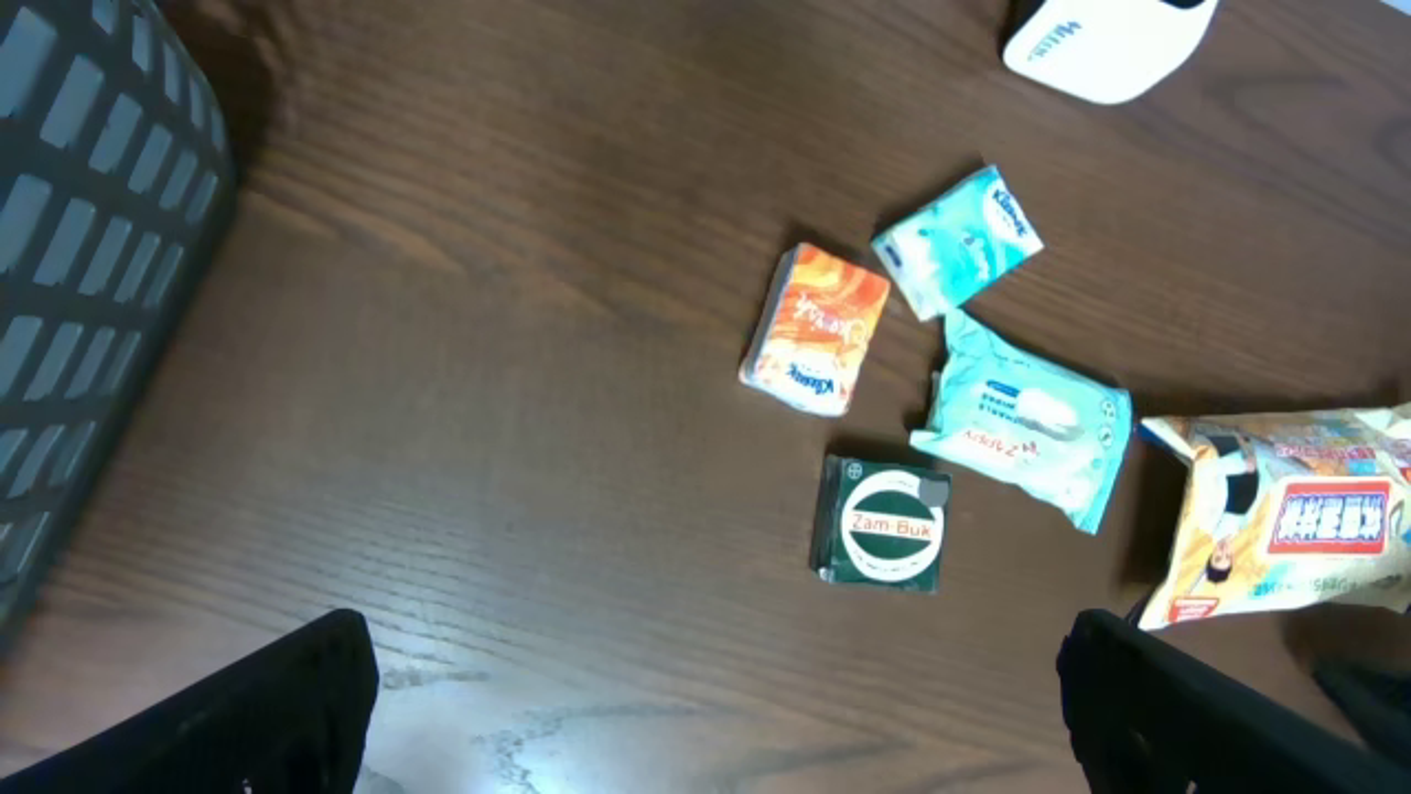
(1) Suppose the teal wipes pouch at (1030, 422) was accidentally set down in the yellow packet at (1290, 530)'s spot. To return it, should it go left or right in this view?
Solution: left
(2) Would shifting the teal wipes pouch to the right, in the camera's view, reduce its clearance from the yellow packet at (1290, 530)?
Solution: yes
